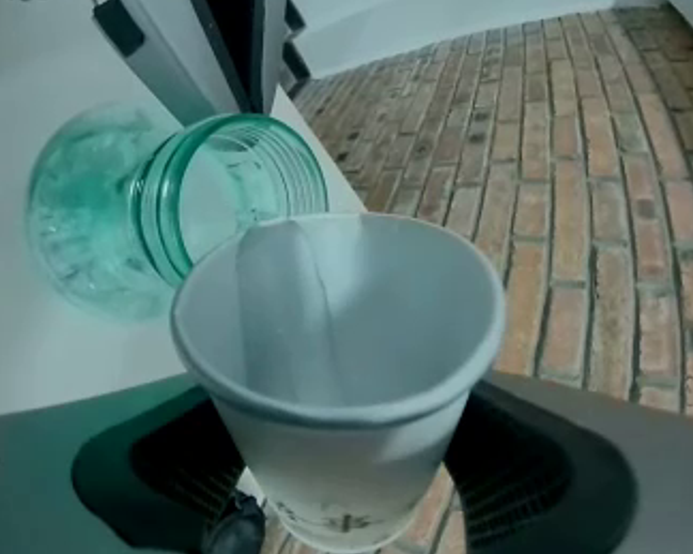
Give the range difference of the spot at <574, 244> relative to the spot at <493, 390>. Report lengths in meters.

The depth of the spot at <574, 244> minus the depth of the spot at <493, 390> comes out to 0.332 meters.

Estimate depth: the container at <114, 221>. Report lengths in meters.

The image puts the container at <114, 221> at a depth of 0.116 meters.

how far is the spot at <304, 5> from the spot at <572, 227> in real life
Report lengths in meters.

distance from the spot at <572, 227> to the spot at <304, 5> is roughly 1.342 meters

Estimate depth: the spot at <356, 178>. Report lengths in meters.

The scene depth at the spot at <356, 178> is 0.717 meters.

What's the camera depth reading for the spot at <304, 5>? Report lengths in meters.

Looking through the camera, the spot at <304, 5> is about 1.047 meters away.

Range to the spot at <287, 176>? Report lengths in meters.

The spot at <287, 176> lies at roughly 0.114 meters from the camera.

